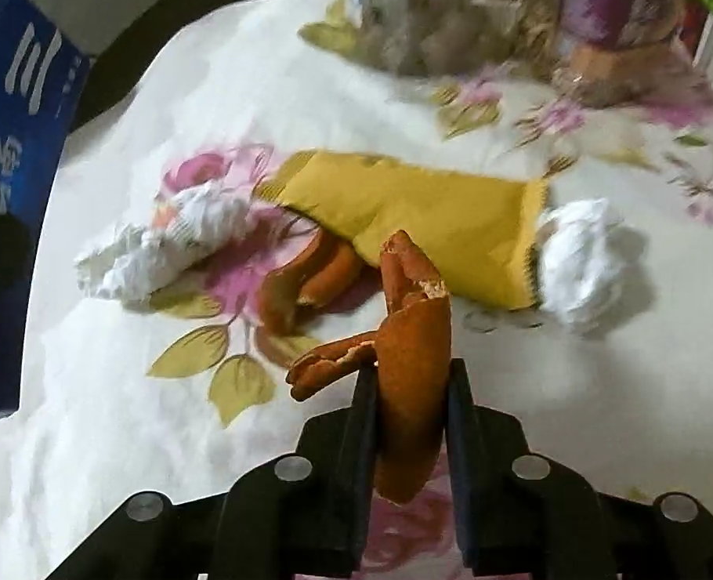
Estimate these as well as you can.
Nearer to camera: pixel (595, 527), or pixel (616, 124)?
pixel (595, 527)
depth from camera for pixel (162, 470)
about 182 millimetres
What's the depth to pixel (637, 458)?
about 164 millimetres
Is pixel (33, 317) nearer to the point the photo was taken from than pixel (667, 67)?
yes
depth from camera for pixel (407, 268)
about 122 millimetres
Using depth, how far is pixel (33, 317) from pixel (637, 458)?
about 306 millimetres
